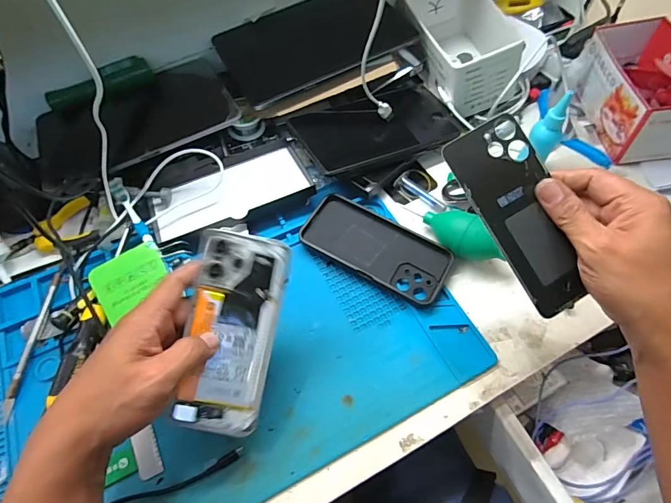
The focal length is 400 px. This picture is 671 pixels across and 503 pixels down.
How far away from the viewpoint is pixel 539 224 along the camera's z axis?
0.326 meters

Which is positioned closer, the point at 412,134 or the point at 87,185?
the point at 87,185

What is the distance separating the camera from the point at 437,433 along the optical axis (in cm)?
37.8

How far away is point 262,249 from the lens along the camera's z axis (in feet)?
1.134

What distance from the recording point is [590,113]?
0.585 m

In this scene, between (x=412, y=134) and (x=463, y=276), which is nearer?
(x=463, y=276)

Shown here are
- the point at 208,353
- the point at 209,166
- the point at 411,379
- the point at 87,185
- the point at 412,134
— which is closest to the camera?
the point at 208,353

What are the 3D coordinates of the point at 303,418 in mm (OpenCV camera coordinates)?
(-31, 162, 382)

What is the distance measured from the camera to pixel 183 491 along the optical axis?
35.2 centimetres

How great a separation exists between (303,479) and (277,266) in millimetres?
196

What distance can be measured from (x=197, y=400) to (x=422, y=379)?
0.214m

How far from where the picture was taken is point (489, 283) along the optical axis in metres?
0.455

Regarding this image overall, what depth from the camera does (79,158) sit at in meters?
0.461

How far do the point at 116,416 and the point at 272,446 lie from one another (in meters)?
0.156

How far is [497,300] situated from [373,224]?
0.543ft

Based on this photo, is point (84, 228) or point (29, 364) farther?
point (84, 228)

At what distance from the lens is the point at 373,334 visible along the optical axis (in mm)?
423

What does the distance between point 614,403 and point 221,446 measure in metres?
0.410

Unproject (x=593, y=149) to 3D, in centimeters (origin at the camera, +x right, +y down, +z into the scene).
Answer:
(36.1, -14.4, 55.4)

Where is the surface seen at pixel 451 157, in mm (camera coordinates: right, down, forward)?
(96, -77, 325)

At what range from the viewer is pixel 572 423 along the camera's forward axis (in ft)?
1.389

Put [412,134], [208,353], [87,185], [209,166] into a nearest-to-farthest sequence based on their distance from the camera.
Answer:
[208,353] → [87,185] → [209,166] → [412,134]

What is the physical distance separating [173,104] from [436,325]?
0.468m
